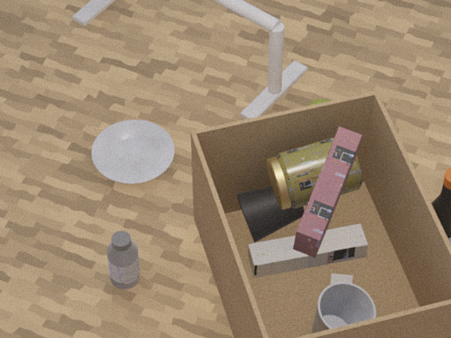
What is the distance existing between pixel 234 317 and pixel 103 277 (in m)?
0.245

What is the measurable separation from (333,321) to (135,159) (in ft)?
1.512

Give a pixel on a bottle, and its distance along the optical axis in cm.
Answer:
(123,261), 210.4 cm

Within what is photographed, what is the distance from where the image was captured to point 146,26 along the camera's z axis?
2528 mm

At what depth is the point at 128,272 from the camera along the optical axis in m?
2.128

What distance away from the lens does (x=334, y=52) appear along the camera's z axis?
2.484 meters

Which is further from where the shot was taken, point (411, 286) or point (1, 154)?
point (1, 154)

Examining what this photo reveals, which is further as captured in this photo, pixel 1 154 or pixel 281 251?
pixel 1 154

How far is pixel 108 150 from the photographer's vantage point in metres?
2.332

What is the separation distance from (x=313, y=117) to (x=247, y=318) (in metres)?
0.361

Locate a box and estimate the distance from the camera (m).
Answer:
[290,260], 2.152 m

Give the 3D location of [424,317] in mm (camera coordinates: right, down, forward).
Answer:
(274, 204, 1887)

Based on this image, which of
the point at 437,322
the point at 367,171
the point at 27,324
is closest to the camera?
the point at 437,322

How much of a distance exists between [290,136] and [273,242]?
0.171 metres

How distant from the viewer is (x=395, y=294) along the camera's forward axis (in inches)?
84.59

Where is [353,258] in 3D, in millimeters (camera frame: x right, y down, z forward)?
(204, 144, 2189)

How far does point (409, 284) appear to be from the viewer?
7.090 feet

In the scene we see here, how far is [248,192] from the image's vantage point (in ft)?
7.092

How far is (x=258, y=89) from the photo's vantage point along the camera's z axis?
2.427m
